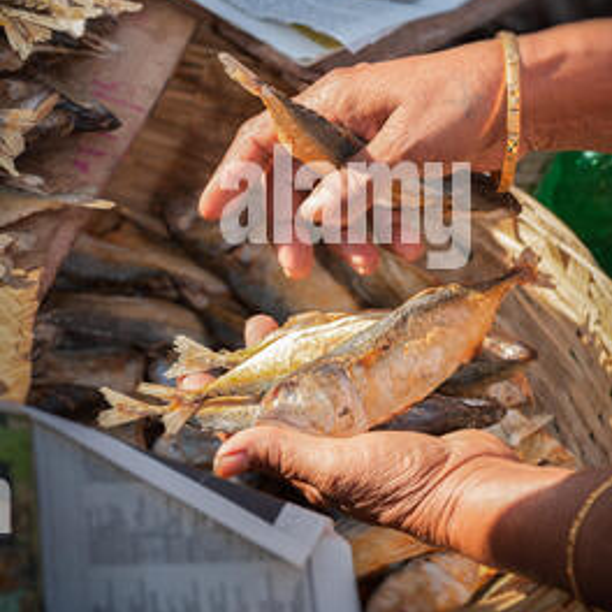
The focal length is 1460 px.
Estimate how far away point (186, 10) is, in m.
0.777
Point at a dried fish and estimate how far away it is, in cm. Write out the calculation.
Position in the image: (346, 372)
Opposite edges: (105, 423), (532, 279)
Size in pixels = √((532 − 105)² + (423 − 279)²) = 451 px
Physical size ≈ 18.4 cm
Distance = focal length × physical size / size in pixels = 1460 × 18.4 / 451 = 59.6 cm
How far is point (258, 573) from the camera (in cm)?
48.2
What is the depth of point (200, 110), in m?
0.755
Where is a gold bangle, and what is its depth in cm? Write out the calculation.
Position in the image: (511, 110)
Opposite edges: (506, 188), (511, 33)
Size in pixels = √((511 − 506)² + (188 − 33)²) = 155 px
Physical size ≈ 7.0 cm
Distance = focal length × physical size / size in pixels = 1460 × 7.0 / 155 = 65.9 cm
